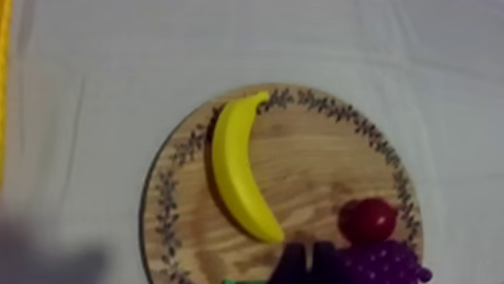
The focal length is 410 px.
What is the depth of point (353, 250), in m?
0.430
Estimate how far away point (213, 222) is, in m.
0.392
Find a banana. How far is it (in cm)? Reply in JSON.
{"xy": [238, 188], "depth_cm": 37.0}
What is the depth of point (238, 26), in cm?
46.2
